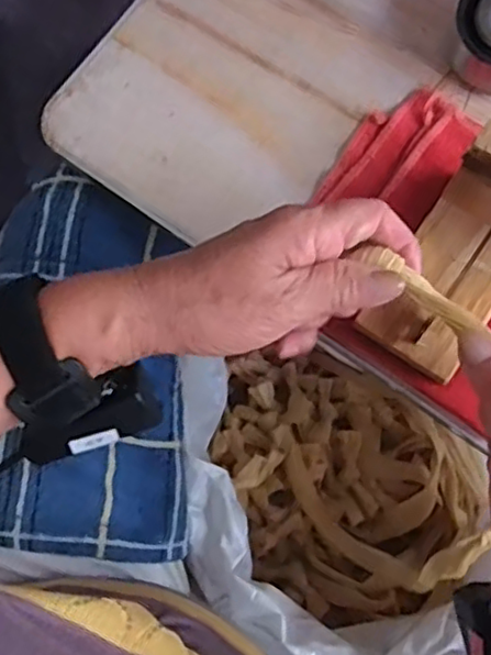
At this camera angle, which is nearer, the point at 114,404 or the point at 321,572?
the point at 114,404

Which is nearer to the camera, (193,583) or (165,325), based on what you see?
(165,325)

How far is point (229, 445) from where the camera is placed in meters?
0.657

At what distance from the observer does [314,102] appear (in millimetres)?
436

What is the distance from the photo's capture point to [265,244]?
30.2 cm

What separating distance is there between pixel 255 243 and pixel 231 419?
402mm

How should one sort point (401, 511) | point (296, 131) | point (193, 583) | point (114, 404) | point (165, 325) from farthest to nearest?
point (401, 511) > point (193, 583) > point (296, 131) > point (114, 404) > point (165, 325)

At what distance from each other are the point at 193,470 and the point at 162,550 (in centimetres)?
5.8

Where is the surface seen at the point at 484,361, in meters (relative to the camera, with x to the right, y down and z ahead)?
(0.104, 0.015, 0.300)

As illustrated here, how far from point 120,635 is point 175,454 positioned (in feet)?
0.666

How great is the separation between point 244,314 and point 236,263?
0.023 meters

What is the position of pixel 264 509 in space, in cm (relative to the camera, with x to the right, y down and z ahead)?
(1.8, 17.0, 64.7)

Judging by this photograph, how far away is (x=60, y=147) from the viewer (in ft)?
1.456

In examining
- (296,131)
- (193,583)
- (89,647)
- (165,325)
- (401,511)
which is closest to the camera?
(89,647)

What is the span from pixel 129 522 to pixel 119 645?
17.9cm

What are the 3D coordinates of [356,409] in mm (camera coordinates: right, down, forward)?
(111, 82, 690)

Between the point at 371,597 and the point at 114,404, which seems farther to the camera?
the point at 371,597

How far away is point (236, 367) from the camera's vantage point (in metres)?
0.704

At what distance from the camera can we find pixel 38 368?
302 millimetres

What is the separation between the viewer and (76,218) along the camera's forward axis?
1.450ft

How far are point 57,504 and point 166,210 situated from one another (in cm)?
19.4

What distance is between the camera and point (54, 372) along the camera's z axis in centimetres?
30.3

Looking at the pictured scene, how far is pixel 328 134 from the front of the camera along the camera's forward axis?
428 millimetres
